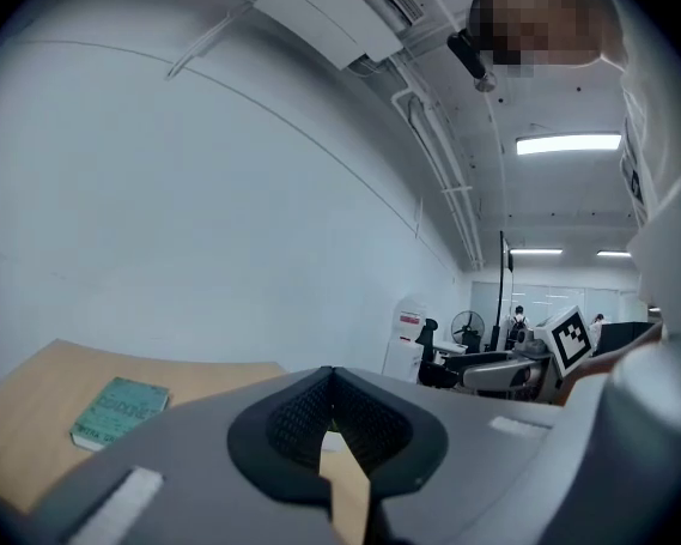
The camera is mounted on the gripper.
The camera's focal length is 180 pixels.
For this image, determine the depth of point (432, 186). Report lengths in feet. The camera is 9 ft from point (432, 186).
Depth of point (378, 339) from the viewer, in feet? 5 ft from the camera.
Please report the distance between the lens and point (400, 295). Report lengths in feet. Roughly 6 ft.
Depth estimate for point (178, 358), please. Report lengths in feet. I'd say 2 ft.
